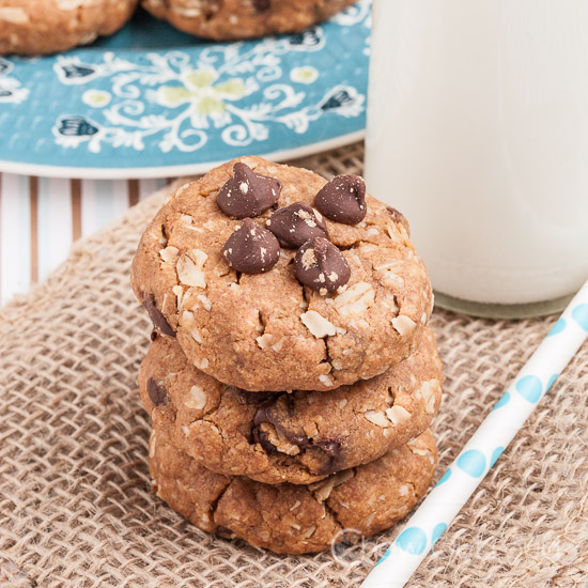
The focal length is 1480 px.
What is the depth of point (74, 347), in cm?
31.0
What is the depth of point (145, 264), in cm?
25.0
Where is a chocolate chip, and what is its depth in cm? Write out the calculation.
Position in the image: (247, 192)
Opposite edges: (216, 201), (281, 185)
Size in the image = sqrt((281 - 216)**2 + (201 - 185)**2) = 67 px
True size ~ 1.1 cm
Depth = focal length * true size / size in the image = 1480 * 1.1 / 67 = 24.3 cm
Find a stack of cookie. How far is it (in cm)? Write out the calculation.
Position in the image: (285, 356)
Opposite edges: (257, 157), (314, 548)
Size in the image = sqrt((314 - 257)**2 + (548 - 157)**2) = 395 px
True size ~ 6.7 cm
Depth = focal length * true size / size in the image = 1480 * 6.7 / 395 = 25.1 cm
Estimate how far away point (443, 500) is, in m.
0.26
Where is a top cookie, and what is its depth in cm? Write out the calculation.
Position in the image: (277, 296)
Opposite edges: (138, 249), (429, 311)
Size in the image = sqrt((429 - 138)**2 + (311 - 249)**2) = 298 px
True size ~ 4.9 cm
Depth = focal length * true size / size in the image = 1480 * 4.9 / 298 = 24.3 cm
